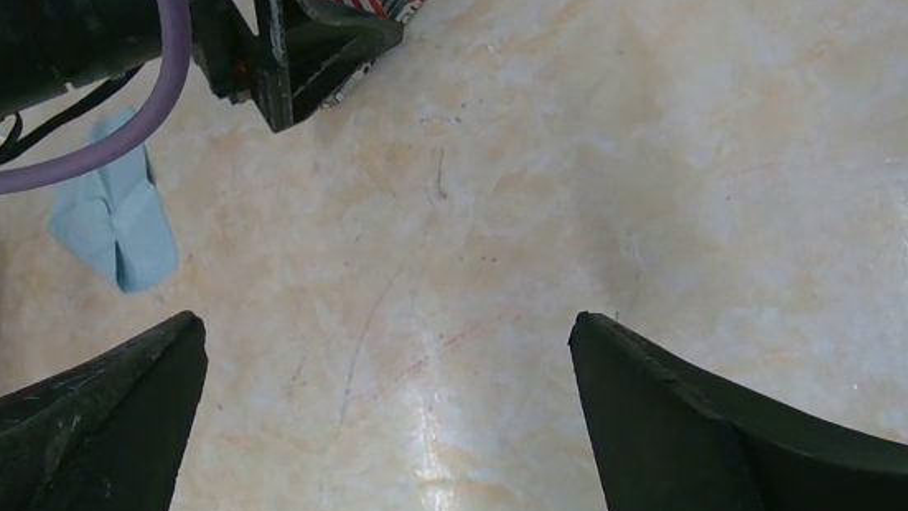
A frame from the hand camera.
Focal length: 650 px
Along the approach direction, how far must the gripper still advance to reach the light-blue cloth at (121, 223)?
about 23.1 cm

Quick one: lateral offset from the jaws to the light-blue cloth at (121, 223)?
20.7 cm left

